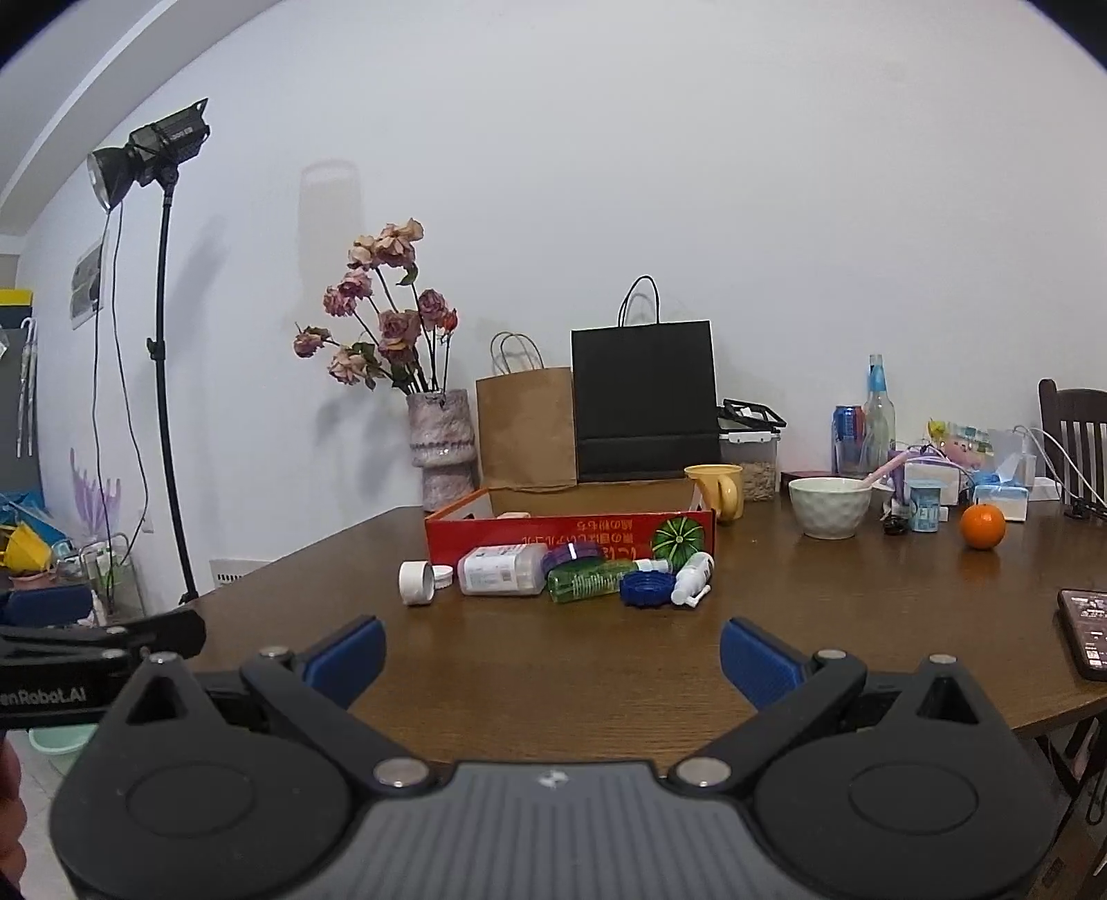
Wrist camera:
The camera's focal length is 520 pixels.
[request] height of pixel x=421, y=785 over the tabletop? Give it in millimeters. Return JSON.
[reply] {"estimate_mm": 152}
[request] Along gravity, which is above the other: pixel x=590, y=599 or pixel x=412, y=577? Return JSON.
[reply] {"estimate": "pixel x=412, y=577"}
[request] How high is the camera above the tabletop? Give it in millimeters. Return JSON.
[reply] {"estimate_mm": 194}
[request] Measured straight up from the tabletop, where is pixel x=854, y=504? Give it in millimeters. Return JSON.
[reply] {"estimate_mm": 49}
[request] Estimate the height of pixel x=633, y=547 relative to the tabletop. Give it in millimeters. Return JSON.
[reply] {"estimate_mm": 34}
